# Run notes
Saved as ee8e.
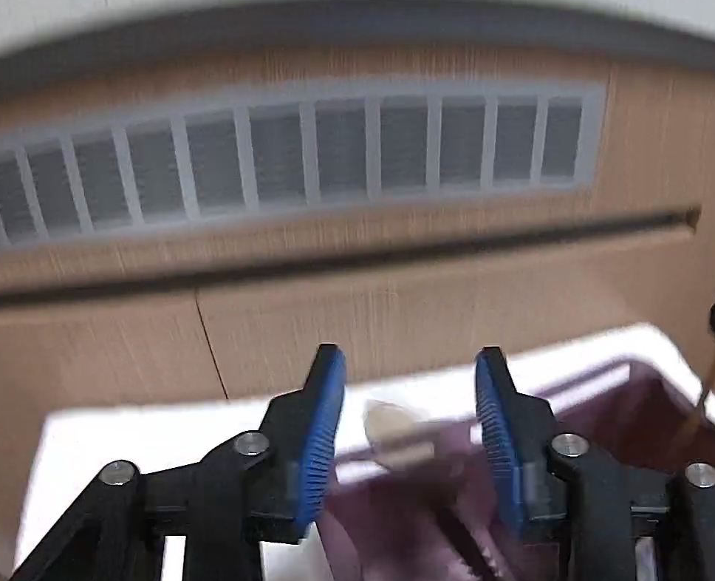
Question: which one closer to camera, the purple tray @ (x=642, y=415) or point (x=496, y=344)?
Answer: the purple tray @ (x=642, y=415)

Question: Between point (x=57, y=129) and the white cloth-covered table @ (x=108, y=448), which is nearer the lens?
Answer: point (x=57, y=129)

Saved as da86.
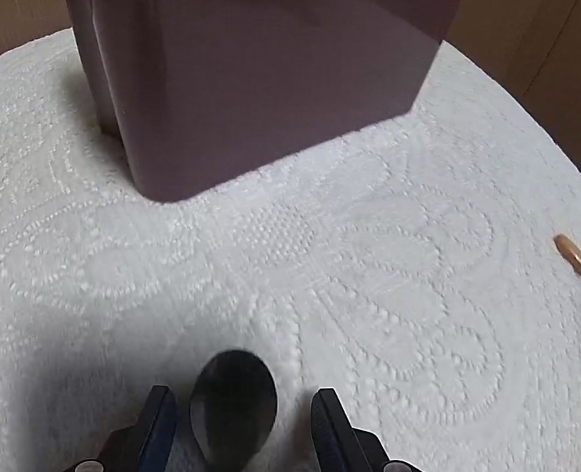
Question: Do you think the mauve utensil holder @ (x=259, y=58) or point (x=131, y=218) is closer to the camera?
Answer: the mauve utensil holder @ (x=259, y=58)

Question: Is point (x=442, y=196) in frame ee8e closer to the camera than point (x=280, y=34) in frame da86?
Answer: no

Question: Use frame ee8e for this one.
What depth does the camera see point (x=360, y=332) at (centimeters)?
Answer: approx. 33.0 cm

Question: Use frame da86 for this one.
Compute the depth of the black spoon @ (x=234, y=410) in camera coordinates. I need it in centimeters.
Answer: approx. 11.1 cm

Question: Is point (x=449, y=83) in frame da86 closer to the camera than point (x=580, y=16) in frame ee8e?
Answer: no

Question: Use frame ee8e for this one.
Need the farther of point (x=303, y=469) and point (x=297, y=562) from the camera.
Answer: point (x=297, y=562)

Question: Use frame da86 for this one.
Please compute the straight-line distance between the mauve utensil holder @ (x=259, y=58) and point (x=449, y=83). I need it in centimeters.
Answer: approx. 20.3 cm

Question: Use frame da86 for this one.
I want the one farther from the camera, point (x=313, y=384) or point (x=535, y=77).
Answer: point (x=535, y=77)

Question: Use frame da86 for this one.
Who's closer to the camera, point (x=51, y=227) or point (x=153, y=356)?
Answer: point (x=153, y=356)

